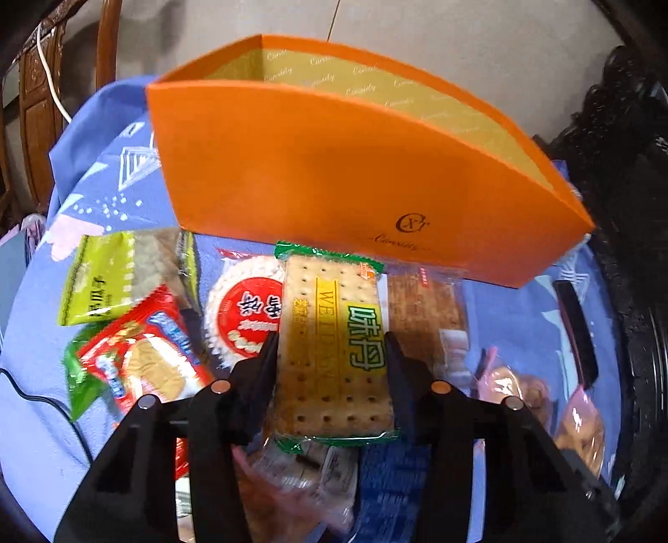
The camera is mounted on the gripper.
**Question:** Which would the camera see as farther away: the spot at pixel <451, 123> or the spot at pixel <293, 492>?
**Answer:** the spot at pixel <451, 123>

**Question:** From where the camera stands, is the spot at pixel <312, 111> or the spot at pixel <403, 294> closer?
**Answer:** the spot at pixel <312, 111>

**Question:** What's the range from the camera to the spot at pixel <330, 412>, in cm? Roughly is fine.
**Answer:** approximately 9 cm

**Question:** Ranking the spot at pixel <276, 276> and the spot at pixel <313, 278> by distance from the camera, which comes out farther?
**Answer:** the spot at pixel <276, 276>

